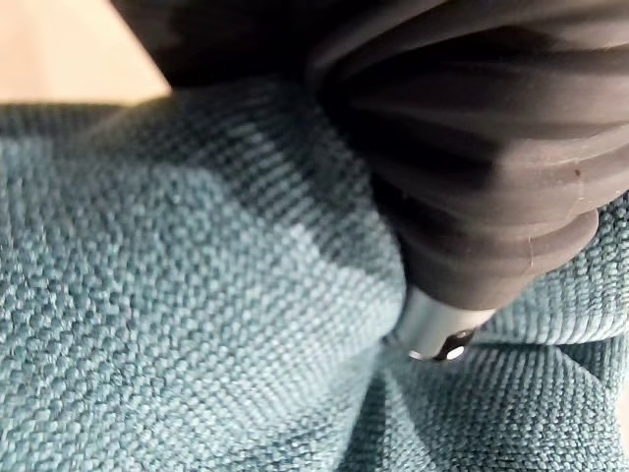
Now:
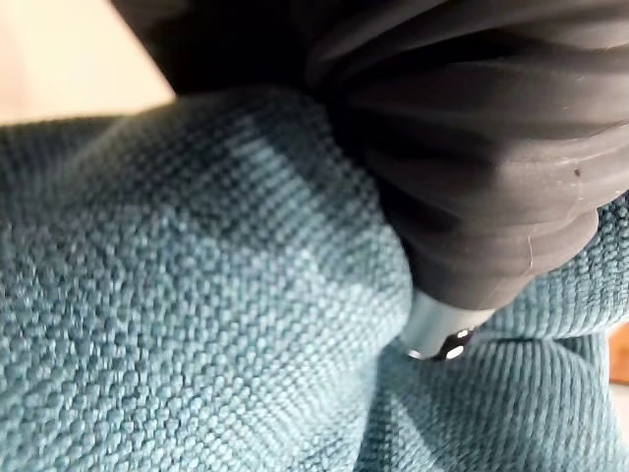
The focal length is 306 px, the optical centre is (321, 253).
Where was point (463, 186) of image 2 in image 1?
on the gripper
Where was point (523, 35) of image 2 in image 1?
on the gripper
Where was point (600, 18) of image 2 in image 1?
on the gripper
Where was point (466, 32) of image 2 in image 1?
on the gripper
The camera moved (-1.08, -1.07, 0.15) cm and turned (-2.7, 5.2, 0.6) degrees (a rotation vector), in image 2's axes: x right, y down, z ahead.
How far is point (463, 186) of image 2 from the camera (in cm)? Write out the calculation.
Same point in image 1: it moves with the camera, so can't triangulate
Depth by eye ≈ 5.5 cm
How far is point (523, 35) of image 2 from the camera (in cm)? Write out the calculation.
Same point in image 1: it moves with the camera, so can't triangulate
Depth by eye ≈ 4.3 cm
